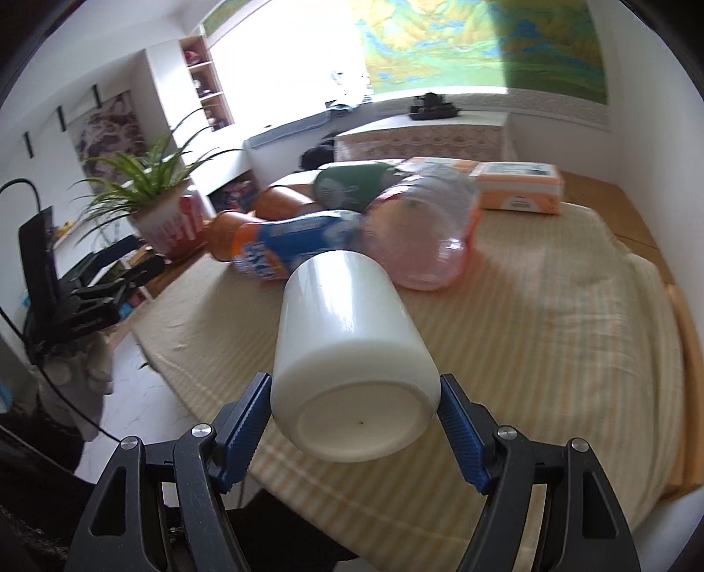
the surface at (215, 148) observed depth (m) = 2.061
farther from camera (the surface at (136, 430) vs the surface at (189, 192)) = surface at (136, 430)
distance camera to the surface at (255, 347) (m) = 0.220
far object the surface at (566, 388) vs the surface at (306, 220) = surface at (306, 220)
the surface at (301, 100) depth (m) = 2.145
